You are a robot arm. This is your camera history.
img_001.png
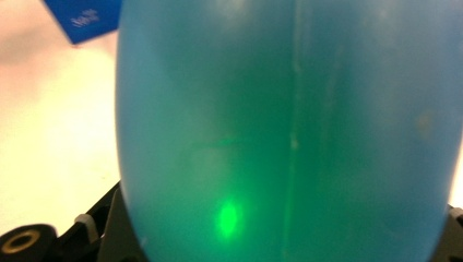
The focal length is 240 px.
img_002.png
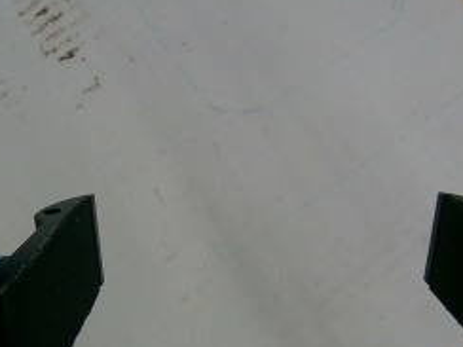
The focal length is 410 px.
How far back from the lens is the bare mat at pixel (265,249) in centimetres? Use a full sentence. In camera coordinates, the bare mat at pixel (265,249) has a depth of 26.2 centimeters.
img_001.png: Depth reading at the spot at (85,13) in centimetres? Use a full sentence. The distance between the lens and the spot at (85,13) is 33.4 centimeters.
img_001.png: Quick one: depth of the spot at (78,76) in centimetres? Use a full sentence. In camera coordinates, the spot at (78,76) has a depth of 32.5 centimeters.
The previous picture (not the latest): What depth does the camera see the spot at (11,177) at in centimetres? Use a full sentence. The distance from the camera to the spot at (11,177) is 24.5 centimeters.
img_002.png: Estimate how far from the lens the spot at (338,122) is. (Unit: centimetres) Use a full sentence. The camera is separated from the spot at (338,122) by 28.8 centimeters.
